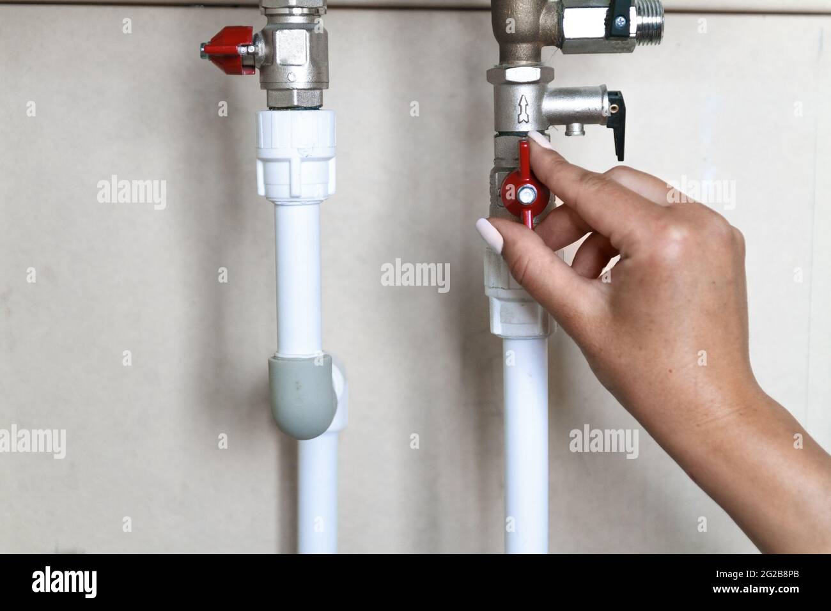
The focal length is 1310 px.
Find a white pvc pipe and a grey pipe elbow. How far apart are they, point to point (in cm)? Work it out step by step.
White pvc pipe: pixel (526, 444), depth ~ 61.7 cm
Grey pipe elbow: pixel (302, 395), depth ~ 59.3 cm
Difference in the image plane ~ 10.7 cm
Depth difference = 61.7 - 59.3 = 2.4 cm
Distance = sqrt(difference in the image plane**2 + depth difference**2) = sqrt(10.7**2 + 2.4**2) = 11.0 cm
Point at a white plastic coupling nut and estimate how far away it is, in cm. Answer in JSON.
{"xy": [296, 155], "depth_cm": 57.9}
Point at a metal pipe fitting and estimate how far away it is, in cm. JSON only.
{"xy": [576, 107], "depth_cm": 58.8}
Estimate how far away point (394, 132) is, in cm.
69.3
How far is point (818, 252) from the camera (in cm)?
71.2
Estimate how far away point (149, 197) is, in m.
0.695
